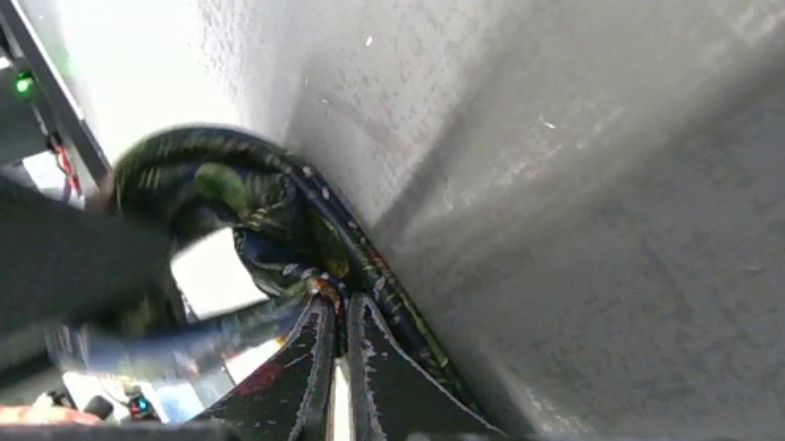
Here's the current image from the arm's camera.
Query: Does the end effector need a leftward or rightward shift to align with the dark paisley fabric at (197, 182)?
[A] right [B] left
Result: B
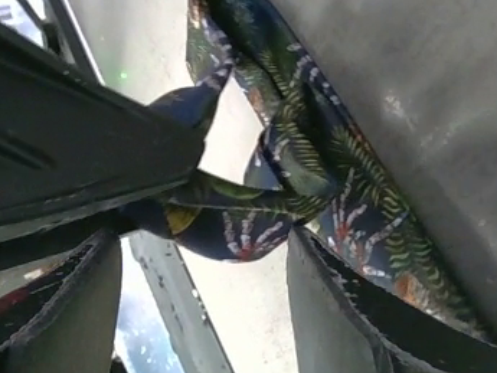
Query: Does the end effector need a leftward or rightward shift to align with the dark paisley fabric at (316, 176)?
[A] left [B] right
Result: B
